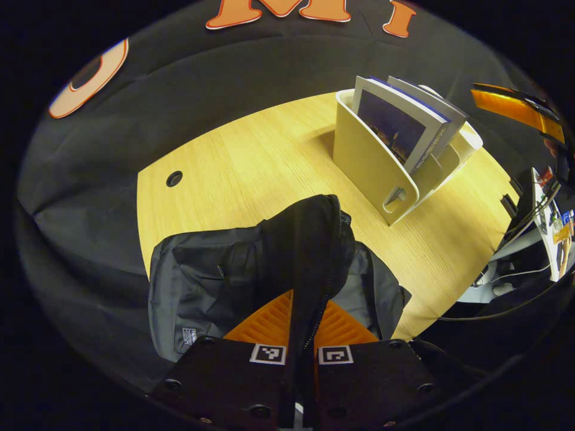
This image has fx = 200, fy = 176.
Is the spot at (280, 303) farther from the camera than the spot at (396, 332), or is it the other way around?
The spot at (396, 332).
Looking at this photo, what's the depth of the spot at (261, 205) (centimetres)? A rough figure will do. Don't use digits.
Forty-one centimetres.
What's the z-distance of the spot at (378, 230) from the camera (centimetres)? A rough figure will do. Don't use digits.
Thirty-six centimetres.
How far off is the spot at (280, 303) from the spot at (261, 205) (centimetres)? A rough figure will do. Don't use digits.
Thirty-two centimetres.
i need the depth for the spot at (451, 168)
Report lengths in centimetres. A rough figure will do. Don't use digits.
Twenty-nine centimetres.
